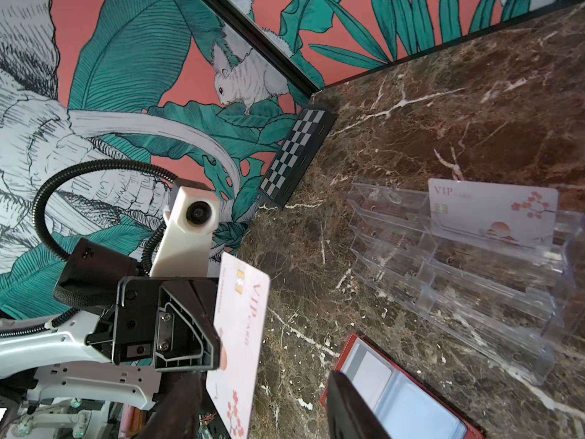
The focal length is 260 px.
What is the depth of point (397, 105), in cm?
45.9
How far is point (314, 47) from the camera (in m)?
0.626
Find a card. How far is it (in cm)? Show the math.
Location: (242, 300)
Endpoints: (225, 426), (246, 263)
Apparent size = sqrt((246 - 225)**2 + (426 - 263)**2) = 164 px
Actual size ~ 8.5 cm
Depth = focal length * actual size / apparent size = 260 * 8.5 / 164 = 13.5 cm
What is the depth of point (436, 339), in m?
0.282
